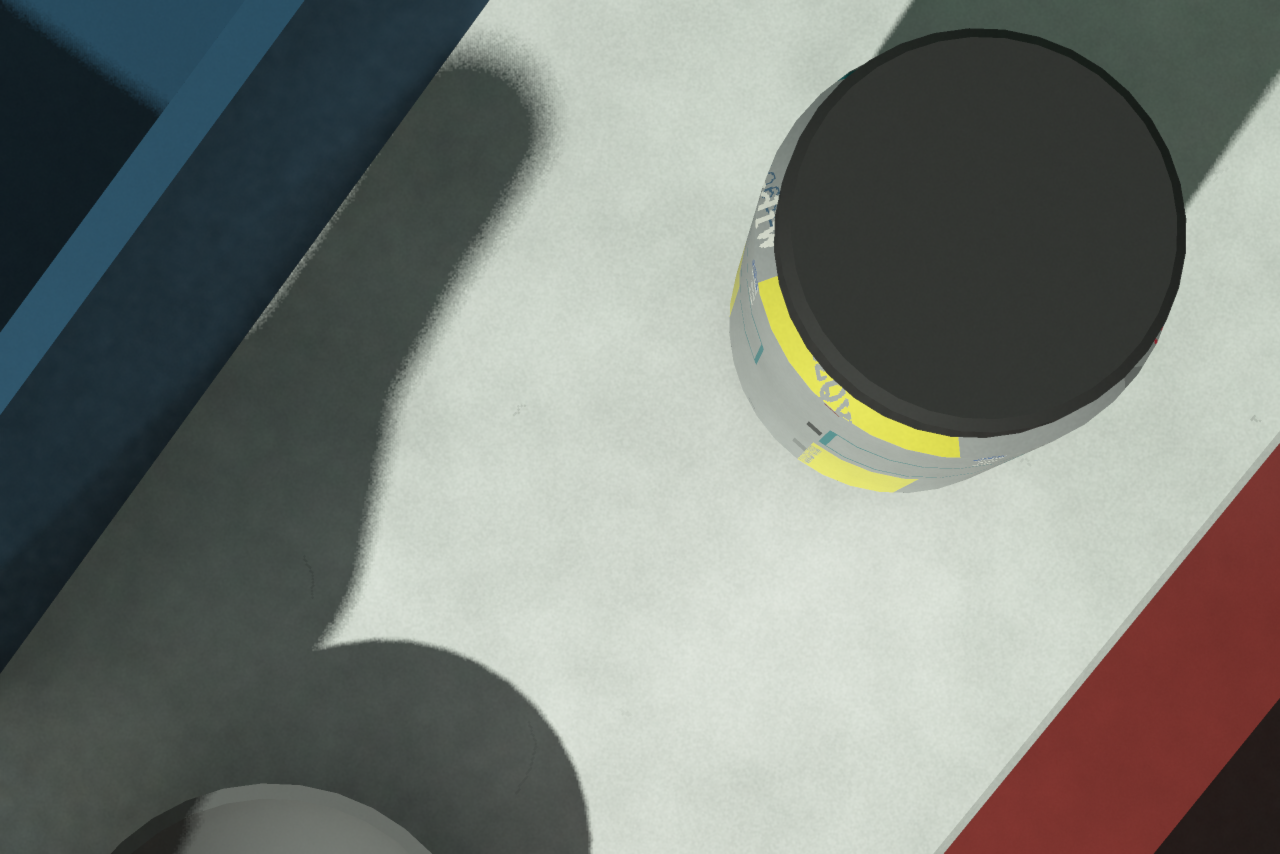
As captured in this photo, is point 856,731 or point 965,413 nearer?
point 965,413

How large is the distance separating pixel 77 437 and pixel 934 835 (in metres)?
0.199

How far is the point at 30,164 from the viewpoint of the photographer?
50.1 centimetres

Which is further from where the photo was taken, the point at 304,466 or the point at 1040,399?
the point at 304,466

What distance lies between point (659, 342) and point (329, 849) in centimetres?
12.9

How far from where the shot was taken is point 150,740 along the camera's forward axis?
0.493 metres

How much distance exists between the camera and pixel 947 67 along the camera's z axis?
378 mm

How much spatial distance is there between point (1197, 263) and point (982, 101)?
143 mm

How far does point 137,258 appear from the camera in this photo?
0.393 meters

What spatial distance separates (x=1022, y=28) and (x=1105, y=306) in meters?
0.150

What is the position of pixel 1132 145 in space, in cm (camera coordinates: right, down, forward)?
(8.1, -4.6, 37.7)

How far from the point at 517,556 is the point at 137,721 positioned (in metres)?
0.089

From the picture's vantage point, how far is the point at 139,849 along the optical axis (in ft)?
1.504

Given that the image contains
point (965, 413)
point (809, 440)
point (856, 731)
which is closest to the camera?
point (965, 413)

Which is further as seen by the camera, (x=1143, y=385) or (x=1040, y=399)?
(x=1143, y=385)

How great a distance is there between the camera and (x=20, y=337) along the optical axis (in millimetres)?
380

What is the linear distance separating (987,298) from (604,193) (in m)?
0.148

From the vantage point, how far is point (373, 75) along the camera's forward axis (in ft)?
1.502

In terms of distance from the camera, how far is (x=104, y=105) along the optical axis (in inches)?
19.77

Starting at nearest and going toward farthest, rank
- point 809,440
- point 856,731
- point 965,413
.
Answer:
1. point 965,413
2. point 809,440
3. point 856,731

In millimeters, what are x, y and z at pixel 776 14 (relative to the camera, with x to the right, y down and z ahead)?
(30, -91, 508)

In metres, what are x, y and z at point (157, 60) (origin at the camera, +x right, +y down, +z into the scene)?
(-0.106, -0.080, 0.503)

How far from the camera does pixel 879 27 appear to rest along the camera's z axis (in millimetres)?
508
